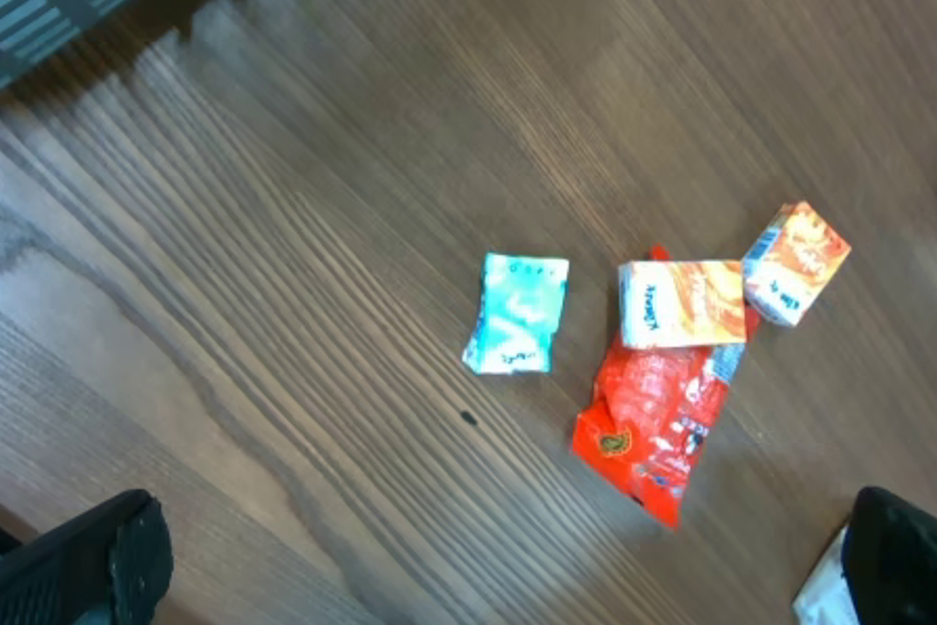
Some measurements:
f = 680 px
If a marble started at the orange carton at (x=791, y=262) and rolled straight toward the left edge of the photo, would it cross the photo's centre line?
yes
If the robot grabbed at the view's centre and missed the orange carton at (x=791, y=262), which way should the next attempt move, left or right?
right
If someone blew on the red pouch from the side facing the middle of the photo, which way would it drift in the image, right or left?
right
